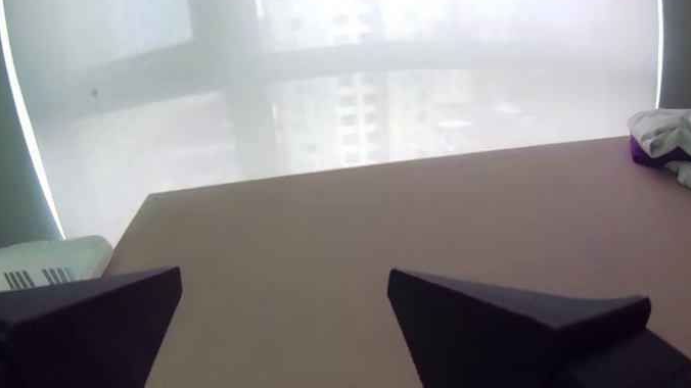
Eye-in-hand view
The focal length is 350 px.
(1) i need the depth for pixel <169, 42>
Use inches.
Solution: 22.6 inches.
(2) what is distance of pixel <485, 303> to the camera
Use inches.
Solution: 2.5 inches.
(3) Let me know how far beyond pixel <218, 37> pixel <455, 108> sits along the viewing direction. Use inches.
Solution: 5.7 inches.
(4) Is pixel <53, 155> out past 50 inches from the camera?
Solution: No.
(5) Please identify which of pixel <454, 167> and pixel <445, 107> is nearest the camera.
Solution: Pixel <454, 167>.
